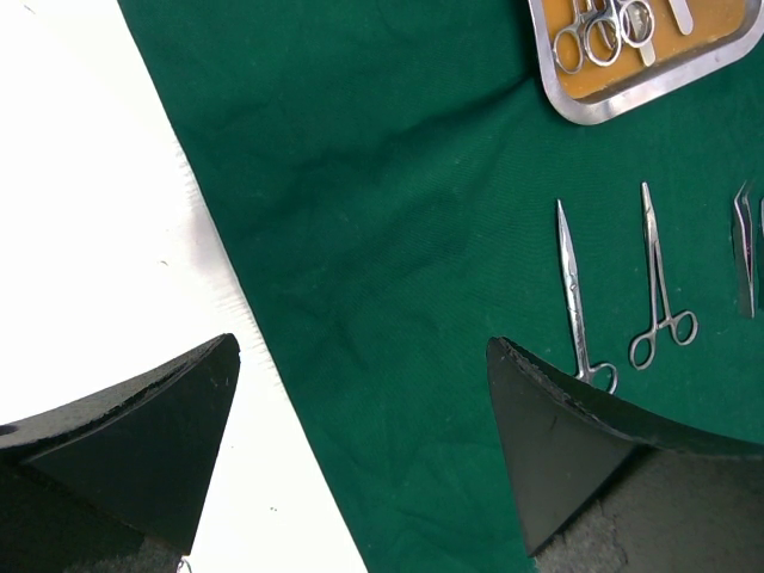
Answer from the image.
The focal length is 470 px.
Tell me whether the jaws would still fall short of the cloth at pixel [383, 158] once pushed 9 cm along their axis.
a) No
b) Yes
b) Yes
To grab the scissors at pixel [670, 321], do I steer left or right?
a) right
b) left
a) right
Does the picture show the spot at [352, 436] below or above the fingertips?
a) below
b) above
a) below
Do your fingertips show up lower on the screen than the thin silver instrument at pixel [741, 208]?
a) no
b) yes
b) yes
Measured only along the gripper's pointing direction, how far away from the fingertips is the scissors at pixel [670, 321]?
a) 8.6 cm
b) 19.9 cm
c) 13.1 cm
c) 13.1 cm
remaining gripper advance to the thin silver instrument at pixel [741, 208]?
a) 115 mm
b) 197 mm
b) 197 mm
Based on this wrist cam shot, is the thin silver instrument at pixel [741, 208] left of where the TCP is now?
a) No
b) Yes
a) No
